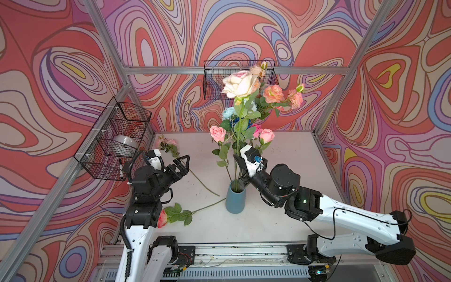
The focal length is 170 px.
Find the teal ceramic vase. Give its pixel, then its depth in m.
(235, 203), 0.891 m
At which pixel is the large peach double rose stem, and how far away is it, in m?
(273, 97), 0.667 m
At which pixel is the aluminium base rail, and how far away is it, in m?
(254, 262), 0.738 m
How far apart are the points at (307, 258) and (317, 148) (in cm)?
69.4
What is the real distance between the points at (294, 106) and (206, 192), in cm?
61.0
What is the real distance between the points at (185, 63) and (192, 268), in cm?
98.0
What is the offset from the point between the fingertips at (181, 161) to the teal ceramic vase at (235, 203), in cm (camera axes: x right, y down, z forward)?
22.7, 23.5, 18.8
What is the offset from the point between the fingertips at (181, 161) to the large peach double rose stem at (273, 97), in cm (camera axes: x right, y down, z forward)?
36.6, -25.0, -3.6
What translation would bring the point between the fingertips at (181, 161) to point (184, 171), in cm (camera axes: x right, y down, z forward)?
3.4, 2.9, -9.5
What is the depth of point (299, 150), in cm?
113.5
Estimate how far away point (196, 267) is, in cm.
71.9
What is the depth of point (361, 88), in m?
0.867
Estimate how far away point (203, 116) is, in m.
1.186
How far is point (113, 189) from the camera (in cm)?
84.5
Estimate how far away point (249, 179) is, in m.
0.520
